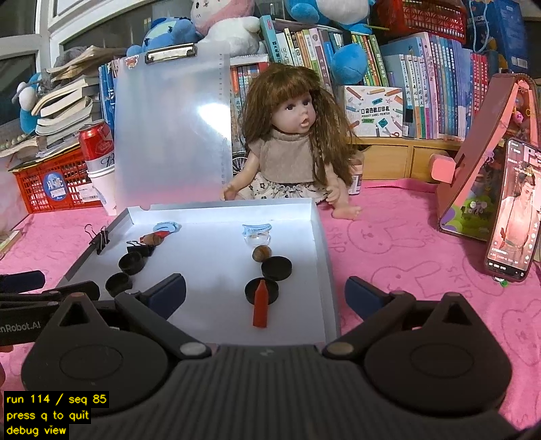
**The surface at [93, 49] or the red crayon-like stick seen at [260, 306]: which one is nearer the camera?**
the red crayon-like stick seen at [260, 306]

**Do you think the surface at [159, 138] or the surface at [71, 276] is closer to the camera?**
the surface at [71, 276]

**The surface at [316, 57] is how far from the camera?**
41.6cm

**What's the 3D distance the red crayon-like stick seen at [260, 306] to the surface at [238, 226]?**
15.6cm

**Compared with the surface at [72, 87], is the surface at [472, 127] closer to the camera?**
yes

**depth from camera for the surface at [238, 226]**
35.3cm

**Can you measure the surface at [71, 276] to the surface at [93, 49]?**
40.9cm

